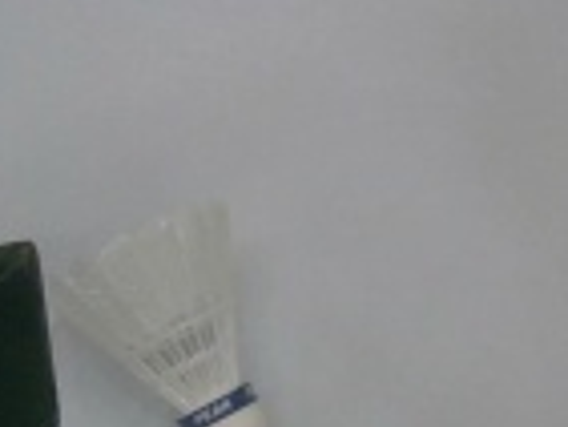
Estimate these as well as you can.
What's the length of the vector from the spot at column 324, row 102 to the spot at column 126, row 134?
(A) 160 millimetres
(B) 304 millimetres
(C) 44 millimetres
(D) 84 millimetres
D

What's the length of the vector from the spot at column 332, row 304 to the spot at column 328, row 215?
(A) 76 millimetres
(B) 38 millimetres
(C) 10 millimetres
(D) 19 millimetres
B

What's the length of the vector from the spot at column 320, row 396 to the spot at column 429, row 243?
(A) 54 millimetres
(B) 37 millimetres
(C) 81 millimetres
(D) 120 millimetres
C

